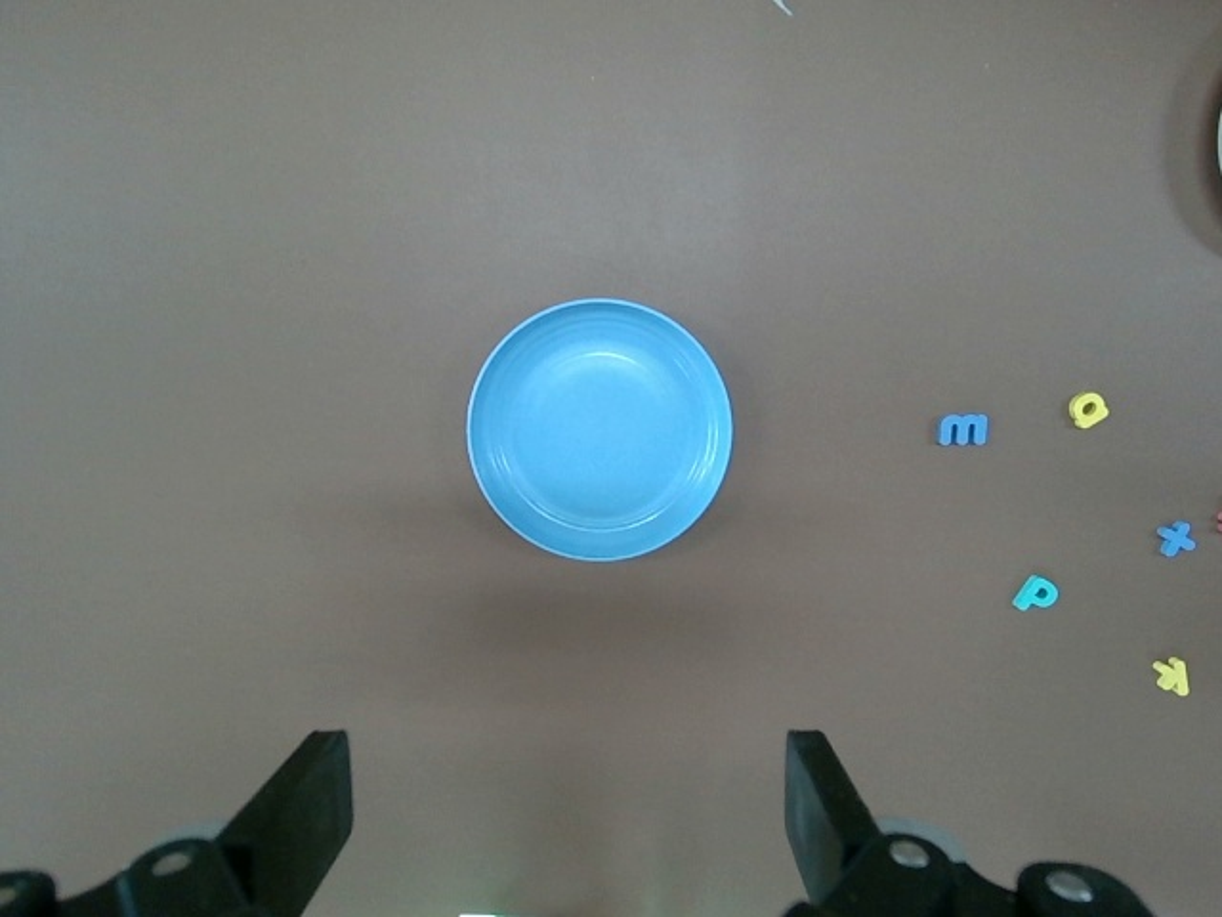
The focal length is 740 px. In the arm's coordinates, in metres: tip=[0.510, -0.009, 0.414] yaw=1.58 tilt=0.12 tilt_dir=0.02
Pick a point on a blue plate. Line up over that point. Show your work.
Blue plate: at (598, 430)
Where the gripper would land: (602, 434)
Error right in the picture ~ -0.003 m
Error up in the picture ~ 0.003 m
Picture right, in the arm's axes = (cos(yaw), sin(yaw)) = (cos(1.58), sin(1.58)) = (-0.009, 1.000)
Picture up, in the arm's axes = (-sin(yaw), cos(yaw)) = (-1.000, -0.009)
Move = error right * picture right + error up * picture up = -0.003 * (-0.009, 1.000) + 0.003 * (-1.000, -0.009) = (-0.003, -0.003) m
Target = tip + move = (0.510, -0.009) + (-0.003, -0.003) = (0.507, -0.012) m
Length of the move = sqrt((-0.003)**2 + (-0.003)**2) = 0.004 m
Already lined up (within 0.02 m)? 0.004 < 0.02, so yes
